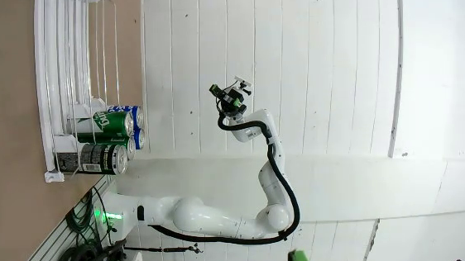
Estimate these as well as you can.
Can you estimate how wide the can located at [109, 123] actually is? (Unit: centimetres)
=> 4.5
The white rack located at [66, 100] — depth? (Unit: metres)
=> 0.556
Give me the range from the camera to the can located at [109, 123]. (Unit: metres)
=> 0.556
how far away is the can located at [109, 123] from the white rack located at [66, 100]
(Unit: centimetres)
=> 11.4
